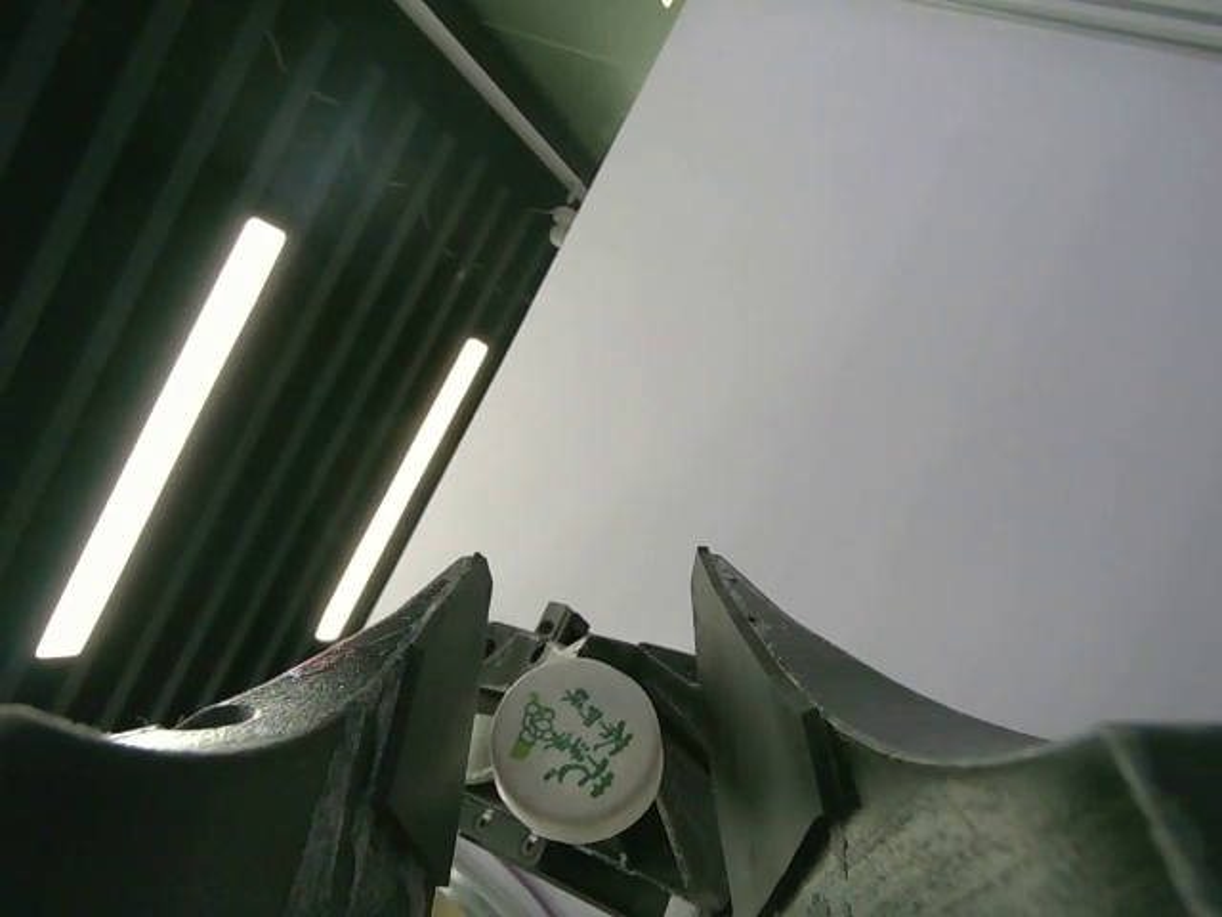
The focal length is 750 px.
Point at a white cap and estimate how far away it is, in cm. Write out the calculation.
Pixel: (575, 726)
Edges: (577, 660), (577, 843)
Size in the image = 843 - 660 = 183 px
Actual size: about 3.0 cm
Depth = focal length * actual size / size in the image = 750 * 3.0 / 183 = 12.3 cm
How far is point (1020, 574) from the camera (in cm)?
62.2
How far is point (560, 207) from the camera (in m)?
2.209
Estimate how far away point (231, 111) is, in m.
1.472
